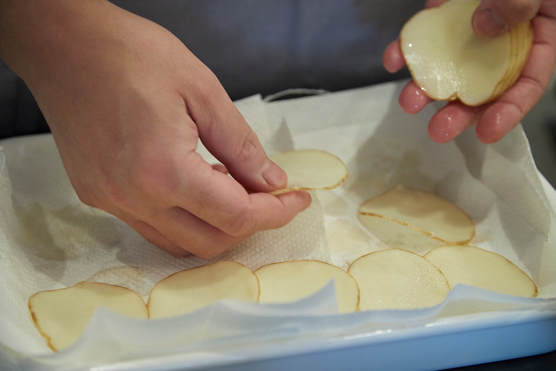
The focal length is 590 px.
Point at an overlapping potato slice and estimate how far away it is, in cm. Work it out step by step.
Location: (79, 309)
Endpoints: (33, 319), (139, 296)
Apparent span = √((139 − 33)² + (319 − 296)²) = 108 px
True span ≈ 6.6 cm
Depth = focal length × true span ÷ apparent span = 590 × 6.6 ÷ 108 = 36.1 cm
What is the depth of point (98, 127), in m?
0.342
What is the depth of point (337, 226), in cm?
45.1
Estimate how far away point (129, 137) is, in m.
0.332
